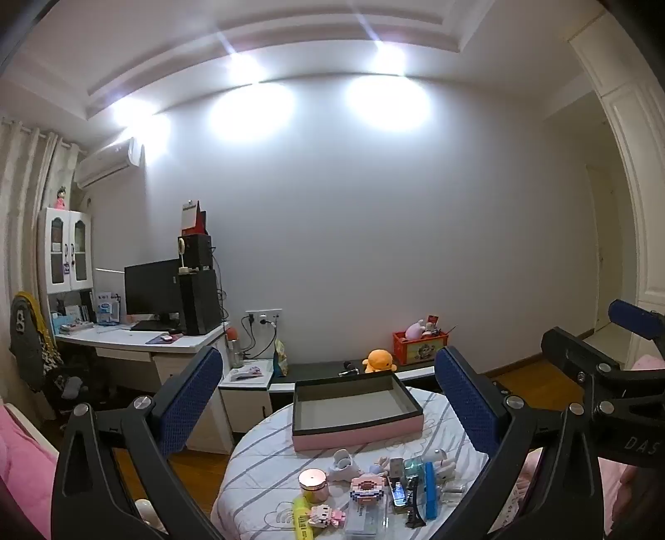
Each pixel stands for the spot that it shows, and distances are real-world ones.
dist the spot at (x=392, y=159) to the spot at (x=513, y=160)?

1.20 metres

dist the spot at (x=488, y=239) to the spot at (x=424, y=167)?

0.73 metres

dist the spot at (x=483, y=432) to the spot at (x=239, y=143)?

1.94 metres

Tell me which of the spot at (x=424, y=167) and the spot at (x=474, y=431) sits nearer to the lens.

the spot at (x=474, y=431)

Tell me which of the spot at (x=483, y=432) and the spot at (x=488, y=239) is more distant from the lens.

the spot at (x=488, y=239)

